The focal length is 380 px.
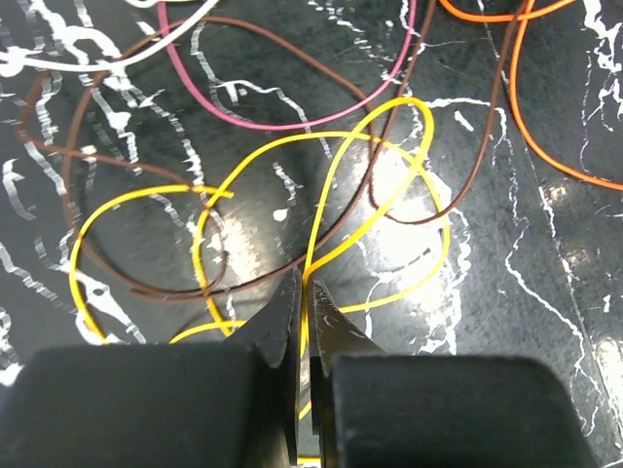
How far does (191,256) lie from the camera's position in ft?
0.588

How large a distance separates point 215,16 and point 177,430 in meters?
0.166

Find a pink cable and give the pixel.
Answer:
(292, 125)

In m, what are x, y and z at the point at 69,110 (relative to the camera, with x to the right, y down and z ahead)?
(-0.108, -0.056, 0.166)

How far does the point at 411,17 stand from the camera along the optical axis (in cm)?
15.7

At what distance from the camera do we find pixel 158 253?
0.179 metres

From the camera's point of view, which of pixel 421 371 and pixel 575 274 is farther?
pixel 575 274

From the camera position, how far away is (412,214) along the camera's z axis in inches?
6.87

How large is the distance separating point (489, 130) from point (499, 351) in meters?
0.107

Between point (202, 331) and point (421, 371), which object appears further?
point (202, 331)

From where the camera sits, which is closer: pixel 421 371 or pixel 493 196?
pixel 421 371

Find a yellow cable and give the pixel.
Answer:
(447,234)

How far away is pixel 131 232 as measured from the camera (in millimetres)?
177

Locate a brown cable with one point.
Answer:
(491, 115)

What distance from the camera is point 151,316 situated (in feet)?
0.609

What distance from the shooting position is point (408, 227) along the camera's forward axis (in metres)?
0.176

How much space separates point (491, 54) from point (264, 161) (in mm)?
108

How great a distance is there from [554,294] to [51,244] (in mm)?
243

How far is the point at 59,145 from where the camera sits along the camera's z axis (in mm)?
169

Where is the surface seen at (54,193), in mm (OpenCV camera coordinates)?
(-119, -20, 174)
